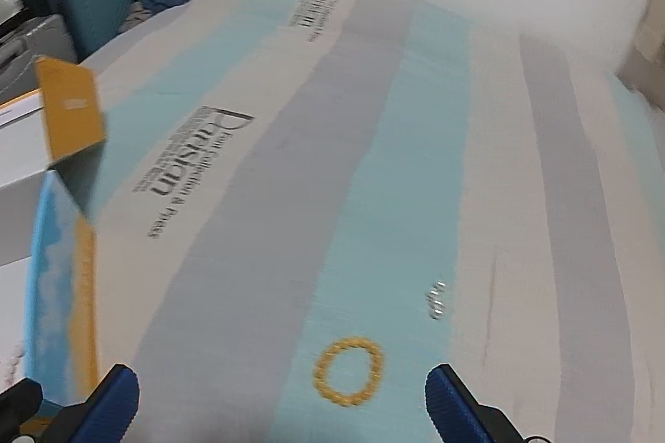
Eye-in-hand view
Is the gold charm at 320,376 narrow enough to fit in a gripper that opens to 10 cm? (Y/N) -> Y
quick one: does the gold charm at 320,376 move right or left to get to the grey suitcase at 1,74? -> left
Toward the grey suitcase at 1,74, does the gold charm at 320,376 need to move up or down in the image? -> up
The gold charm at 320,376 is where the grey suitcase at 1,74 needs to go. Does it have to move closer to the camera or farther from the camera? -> closer
